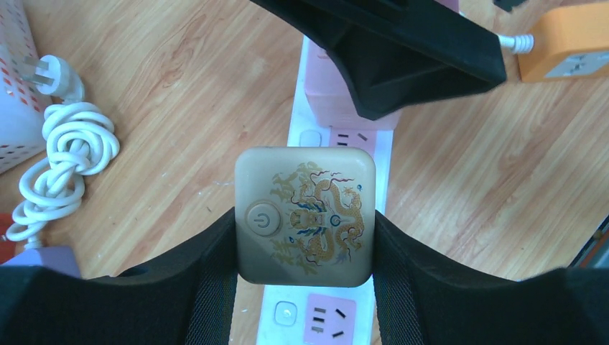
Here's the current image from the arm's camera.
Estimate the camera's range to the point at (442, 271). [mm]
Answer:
Roughly 77 mm.
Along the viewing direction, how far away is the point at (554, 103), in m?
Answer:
It's about 0.240 m away.
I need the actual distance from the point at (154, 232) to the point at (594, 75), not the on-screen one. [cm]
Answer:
It comes to 38.1 cm.
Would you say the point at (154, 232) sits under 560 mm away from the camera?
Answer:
yes
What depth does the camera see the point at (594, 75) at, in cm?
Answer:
It's about 23.5 cm away.
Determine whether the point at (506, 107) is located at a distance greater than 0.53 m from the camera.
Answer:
no
